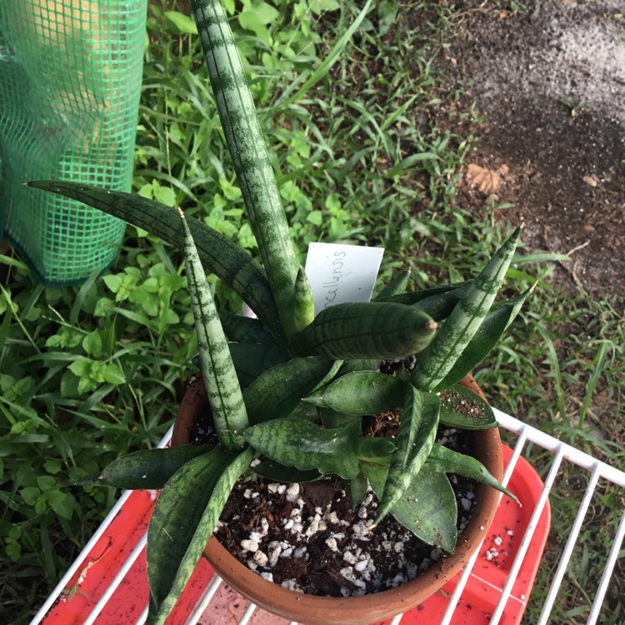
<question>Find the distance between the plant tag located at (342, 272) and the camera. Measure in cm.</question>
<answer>about 48.3 cm</answer>
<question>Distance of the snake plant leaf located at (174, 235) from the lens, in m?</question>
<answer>about 0.440 m</answer>
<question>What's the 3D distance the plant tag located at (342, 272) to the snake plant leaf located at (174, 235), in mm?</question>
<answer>about 88 mm</answer>
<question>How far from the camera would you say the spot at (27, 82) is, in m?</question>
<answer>about 0.598 m</answer>
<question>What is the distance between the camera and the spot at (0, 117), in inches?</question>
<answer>about 25.1 in</answer>
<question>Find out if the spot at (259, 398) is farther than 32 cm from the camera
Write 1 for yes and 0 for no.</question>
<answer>1</answer>
